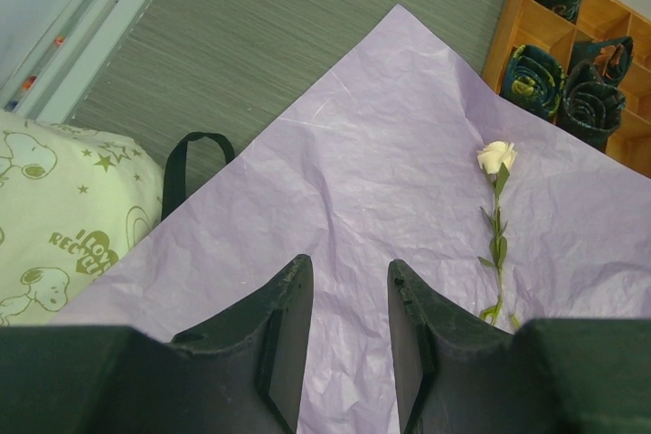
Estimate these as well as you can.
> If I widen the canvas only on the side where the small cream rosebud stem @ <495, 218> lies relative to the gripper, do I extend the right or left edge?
right
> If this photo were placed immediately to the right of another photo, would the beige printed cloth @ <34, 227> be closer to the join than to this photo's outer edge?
yes
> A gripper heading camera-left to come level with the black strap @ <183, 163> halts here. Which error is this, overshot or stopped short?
stopped short
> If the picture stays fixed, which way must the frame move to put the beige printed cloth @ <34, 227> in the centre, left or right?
left
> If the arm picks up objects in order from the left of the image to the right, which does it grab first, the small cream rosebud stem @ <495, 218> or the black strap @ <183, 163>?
the black strap
